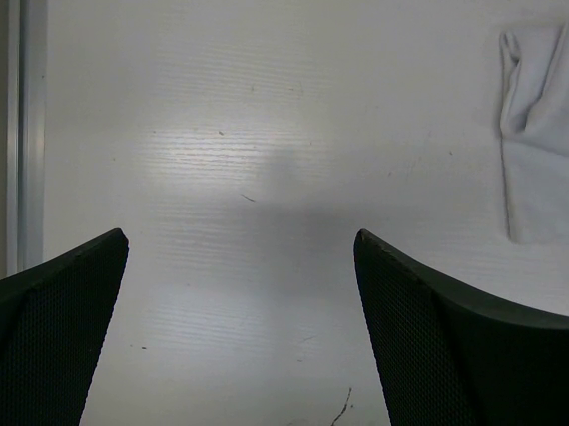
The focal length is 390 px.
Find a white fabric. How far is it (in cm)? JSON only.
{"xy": [536, 122], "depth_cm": 30.5}
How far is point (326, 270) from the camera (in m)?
0.323
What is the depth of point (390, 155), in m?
0.315
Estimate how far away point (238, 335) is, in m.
0.331
